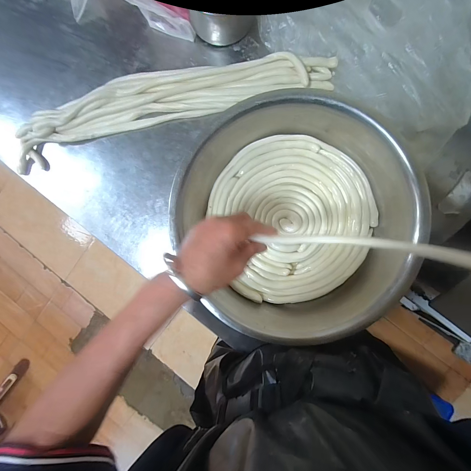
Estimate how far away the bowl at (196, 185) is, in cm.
40.8
